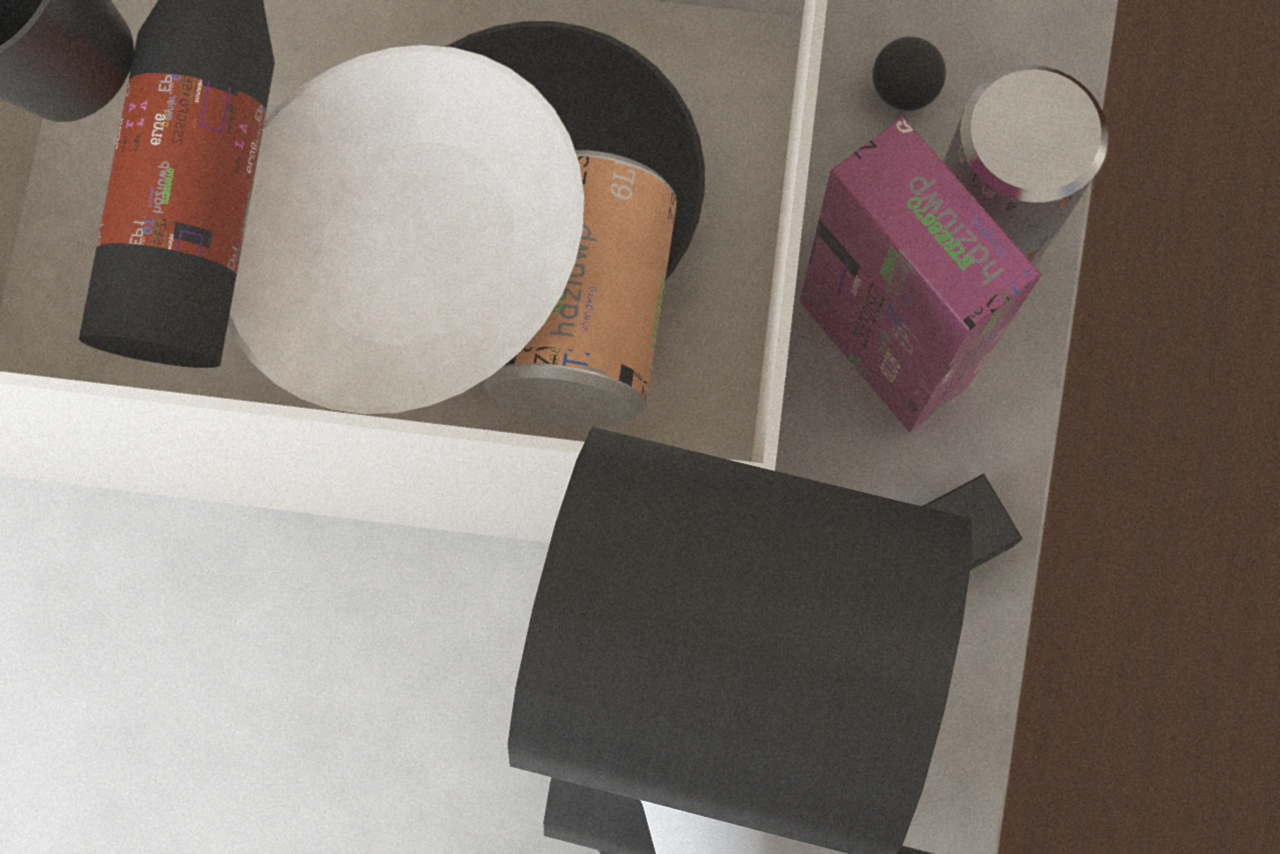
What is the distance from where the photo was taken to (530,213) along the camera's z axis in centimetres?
77.3

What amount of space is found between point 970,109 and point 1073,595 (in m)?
0.974

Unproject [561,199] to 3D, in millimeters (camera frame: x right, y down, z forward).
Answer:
(-34, -99, 759)

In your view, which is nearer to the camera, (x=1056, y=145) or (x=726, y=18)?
(x=1056, y=145)

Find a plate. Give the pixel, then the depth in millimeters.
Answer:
(404, 230), 790 millimeters

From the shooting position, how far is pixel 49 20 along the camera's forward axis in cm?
68.6

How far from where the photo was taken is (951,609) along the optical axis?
16.87 inches

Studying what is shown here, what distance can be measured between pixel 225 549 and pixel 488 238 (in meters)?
0.218

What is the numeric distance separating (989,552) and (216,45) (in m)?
0.422

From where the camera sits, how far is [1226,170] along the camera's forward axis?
5.787 feet

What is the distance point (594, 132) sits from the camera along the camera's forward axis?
0.900 meters

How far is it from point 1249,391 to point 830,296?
3.327 ft

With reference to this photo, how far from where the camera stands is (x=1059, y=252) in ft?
2.926

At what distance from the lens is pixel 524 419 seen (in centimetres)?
87.3

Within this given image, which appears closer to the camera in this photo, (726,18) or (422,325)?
(422,325)

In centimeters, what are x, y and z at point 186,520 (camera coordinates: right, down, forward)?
(-22.6, 4.7, 86.8)

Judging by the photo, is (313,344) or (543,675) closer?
(543,675)

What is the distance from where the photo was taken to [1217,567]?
1.671 m
